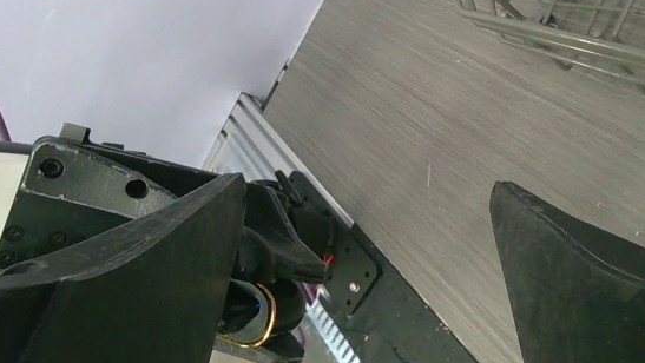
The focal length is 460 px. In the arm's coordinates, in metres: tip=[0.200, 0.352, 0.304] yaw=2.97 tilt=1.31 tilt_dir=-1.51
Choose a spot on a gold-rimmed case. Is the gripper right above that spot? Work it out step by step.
Gold-rimmed case: pixel (247, 317)
Spot straight below the gripper: (614, 257)
Gap right in the picture ≈ -0.039 m
Gap up in the picture ≈ -0.039 m
Picture right, in the arm's axes = (cos(yaw), sin(yaw)) = (cos(2.97), sin(2.97)) = (-0.985, 0.171)
Picture up, in the arm's axes = (-sin(yaw), cos(yaw)) = (-0.171, -0.985)
Move = gap right · picture right + gap up · picture up = -0.039 · (-0.985, 0.171) + (-0.039) · (-0.171, -0.985) = (0.045, 0.032) m
New position = tip + move = (0.200, 0.352) + (0.045, 0.032) = (0.245, 0.384) m
Distance to move = √(0.045² + 0.032²) = 0.055 m
Lined up (within 0.02 m)? 0.055 ≥ 0.02, so no
